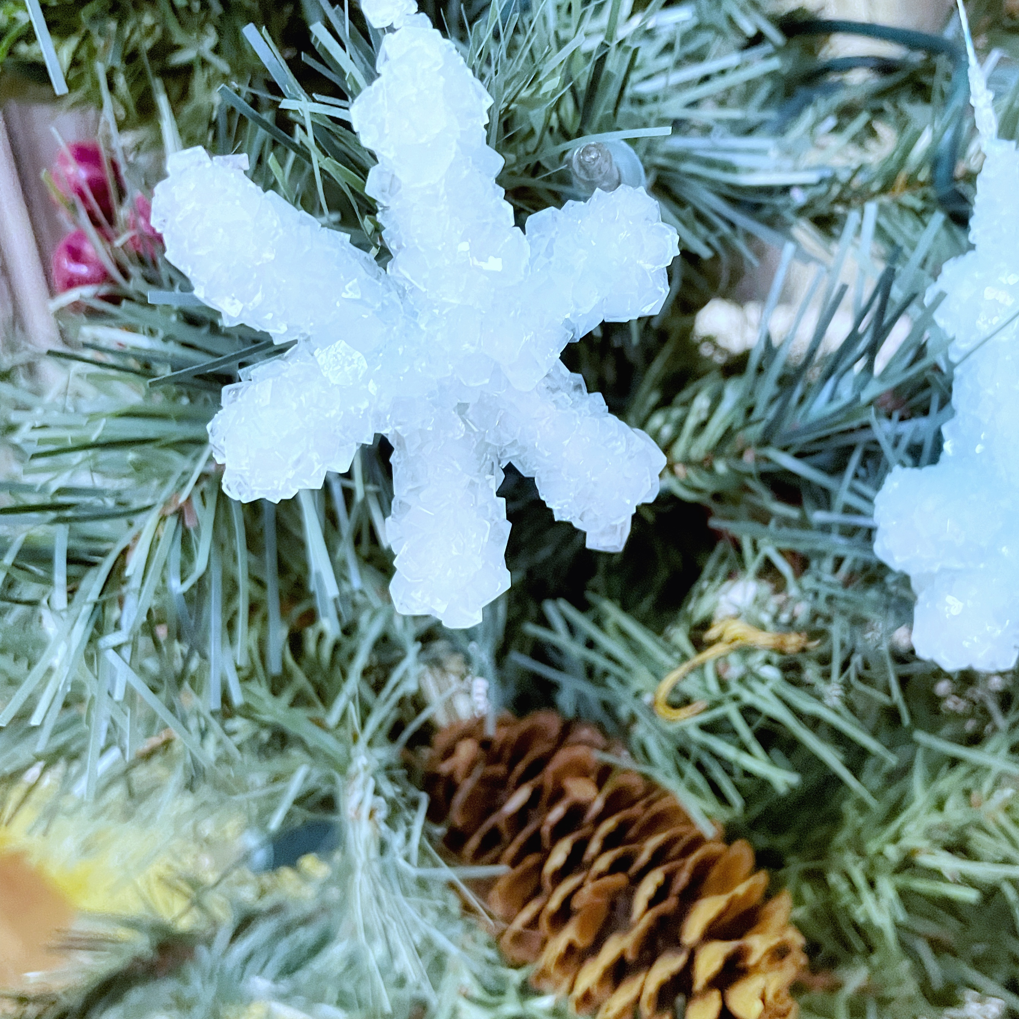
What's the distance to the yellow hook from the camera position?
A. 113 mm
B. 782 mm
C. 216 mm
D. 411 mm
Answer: C
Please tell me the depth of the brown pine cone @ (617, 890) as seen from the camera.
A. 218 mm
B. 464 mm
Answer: A
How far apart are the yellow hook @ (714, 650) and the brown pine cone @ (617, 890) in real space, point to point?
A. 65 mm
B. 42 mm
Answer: B
